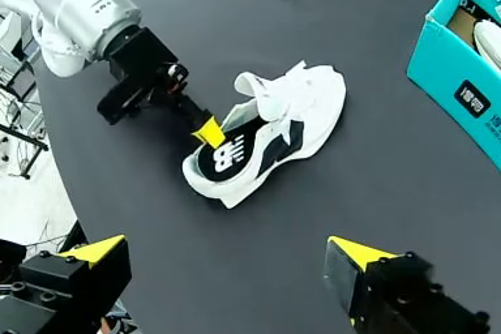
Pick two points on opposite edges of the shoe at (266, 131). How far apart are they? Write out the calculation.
Real size: about 24.4 cm
Edges: (222, 201), (307, 69)
Apparent size = sqrt((307 - 222)^2 + (201 - 69)^2) = 157 px
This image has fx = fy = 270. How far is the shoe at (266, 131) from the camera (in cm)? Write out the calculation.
Depth = focal length * real size / apparent size = 270 * 24.4 / 157 = 42.0 cm
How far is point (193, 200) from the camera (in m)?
0.467
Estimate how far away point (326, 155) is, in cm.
41.8
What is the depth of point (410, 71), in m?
0.392
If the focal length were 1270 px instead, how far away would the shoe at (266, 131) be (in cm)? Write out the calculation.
Depth = focal length * real size / apparent size = 1270 * 24.4 / 157 = 197.4 cm
